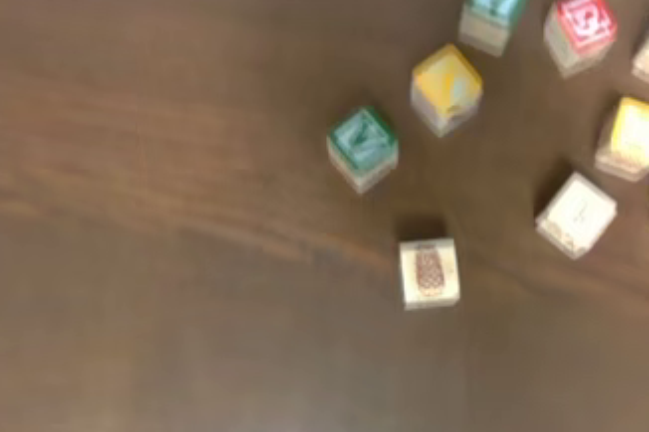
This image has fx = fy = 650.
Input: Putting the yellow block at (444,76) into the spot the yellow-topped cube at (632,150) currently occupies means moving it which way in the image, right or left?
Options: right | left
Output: right
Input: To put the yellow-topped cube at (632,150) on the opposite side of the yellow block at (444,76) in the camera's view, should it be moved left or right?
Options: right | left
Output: left
